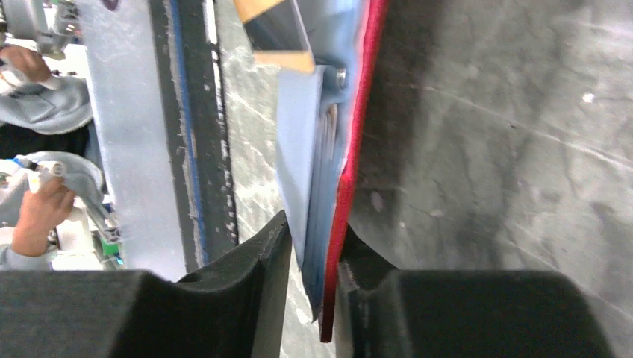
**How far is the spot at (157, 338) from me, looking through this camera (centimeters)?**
4.1 centimeters

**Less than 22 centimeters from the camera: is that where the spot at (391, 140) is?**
Yes

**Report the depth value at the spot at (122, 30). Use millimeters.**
379 millimeters

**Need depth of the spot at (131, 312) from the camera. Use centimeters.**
3.5 centimeters

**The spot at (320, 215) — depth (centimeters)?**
10.8 centimeters

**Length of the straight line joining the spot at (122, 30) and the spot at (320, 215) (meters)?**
0.404 meters

